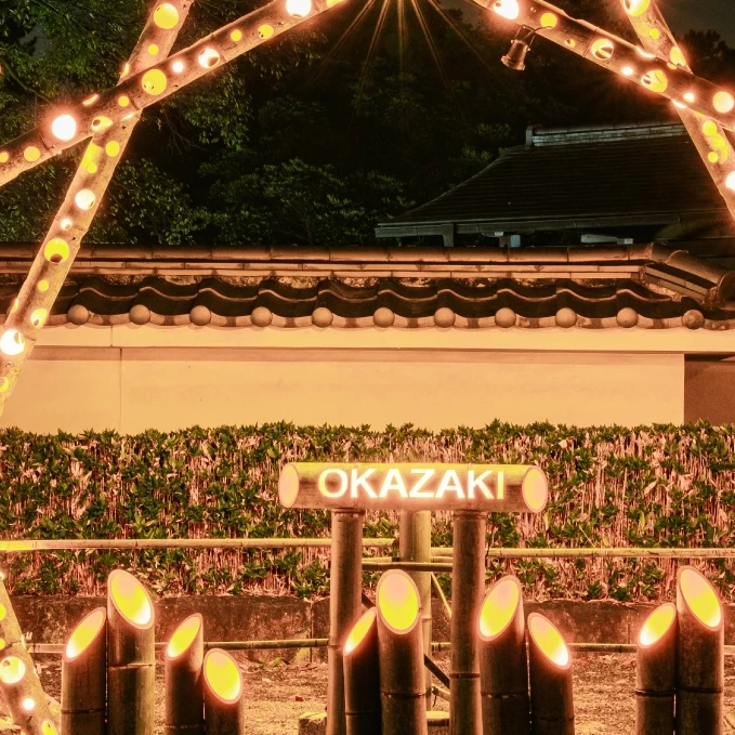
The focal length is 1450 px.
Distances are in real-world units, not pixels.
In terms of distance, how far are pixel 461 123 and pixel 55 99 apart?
700 inches

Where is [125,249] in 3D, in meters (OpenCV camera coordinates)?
(-2.17, -1.06, 12.98)

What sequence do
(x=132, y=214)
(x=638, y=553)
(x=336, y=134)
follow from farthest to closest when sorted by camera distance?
(x=336, y=134)
(x=132, y=214)
(x=638, y=553)

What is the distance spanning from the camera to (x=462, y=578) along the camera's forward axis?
6.35 metres

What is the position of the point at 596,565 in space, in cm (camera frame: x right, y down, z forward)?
(166, 143, 1046)

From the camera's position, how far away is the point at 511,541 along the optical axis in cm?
1061

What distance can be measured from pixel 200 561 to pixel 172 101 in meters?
8.40

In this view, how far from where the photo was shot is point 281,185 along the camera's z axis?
2879 cm

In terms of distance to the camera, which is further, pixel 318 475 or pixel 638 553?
pixel 638 553

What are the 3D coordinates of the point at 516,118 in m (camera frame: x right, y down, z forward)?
(3.57, -5.96, 34.30)

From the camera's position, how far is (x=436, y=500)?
20.9 feet

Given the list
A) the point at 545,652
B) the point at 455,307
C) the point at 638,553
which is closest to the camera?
the point at 545,652

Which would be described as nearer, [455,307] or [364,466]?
[364,466]

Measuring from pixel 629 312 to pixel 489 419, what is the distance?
1493 mm

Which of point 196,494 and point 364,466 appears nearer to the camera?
point 364,466

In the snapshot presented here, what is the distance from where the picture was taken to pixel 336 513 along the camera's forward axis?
6.57m

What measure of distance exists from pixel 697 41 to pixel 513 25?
3847 cm

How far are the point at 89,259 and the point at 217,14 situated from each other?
4459 mm

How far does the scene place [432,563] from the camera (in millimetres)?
7021

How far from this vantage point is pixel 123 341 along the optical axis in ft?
38.2

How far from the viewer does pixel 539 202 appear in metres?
25.8

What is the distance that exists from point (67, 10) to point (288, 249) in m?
3.95

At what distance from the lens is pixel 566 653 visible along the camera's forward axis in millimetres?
5765
